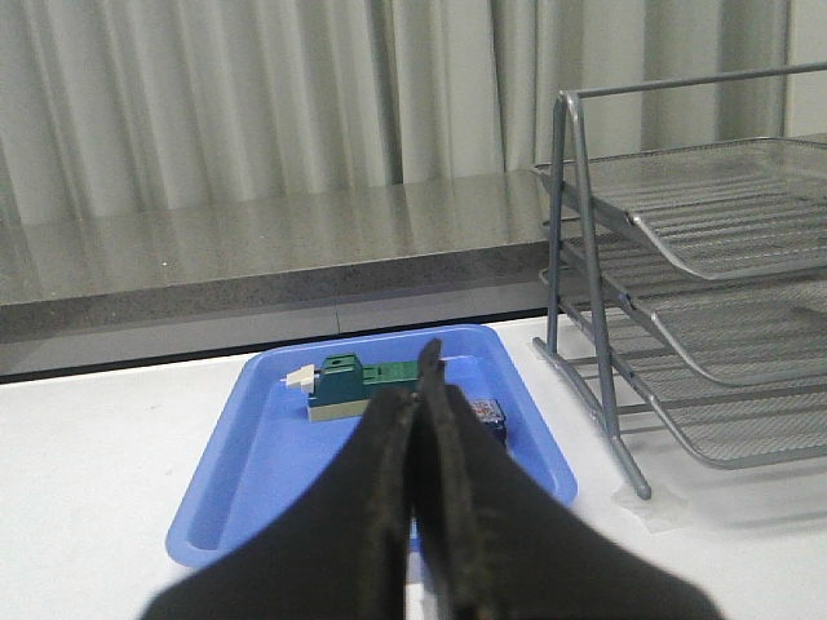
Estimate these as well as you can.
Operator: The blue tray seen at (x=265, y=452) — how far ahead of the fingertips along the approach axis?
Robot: 0.342 m
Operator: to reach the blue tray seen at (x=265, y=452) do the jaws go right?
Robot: No
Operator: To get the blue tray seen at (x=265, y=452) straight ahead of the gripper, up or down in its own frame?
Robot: Down
